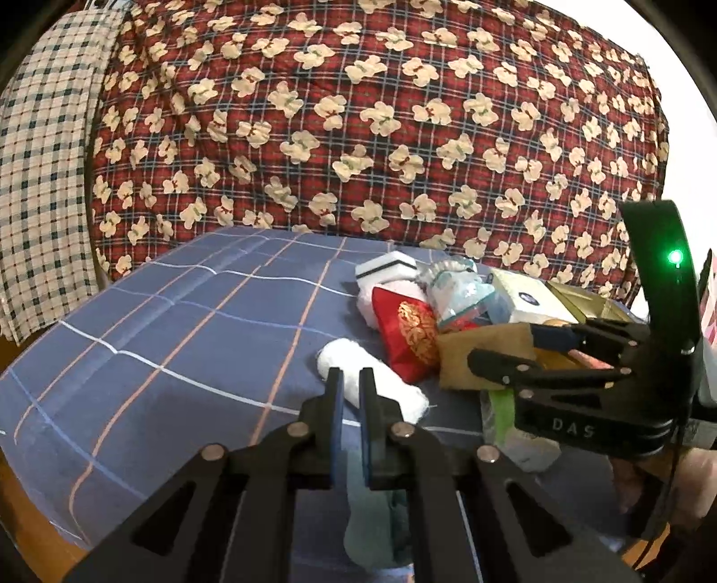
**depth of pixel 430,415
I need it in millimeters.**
171

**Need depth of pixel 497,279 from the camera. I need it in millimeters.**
317

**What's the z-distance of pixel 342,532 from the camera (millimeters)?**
97

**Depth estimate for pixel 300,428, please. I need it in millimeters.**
80

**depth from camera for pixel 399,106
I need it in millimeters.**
414

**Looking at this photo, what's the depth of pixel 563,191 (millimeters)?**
467

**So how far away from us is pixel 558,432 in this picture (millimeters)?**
85

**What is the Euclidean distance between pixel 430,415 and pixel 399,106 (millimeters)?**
517

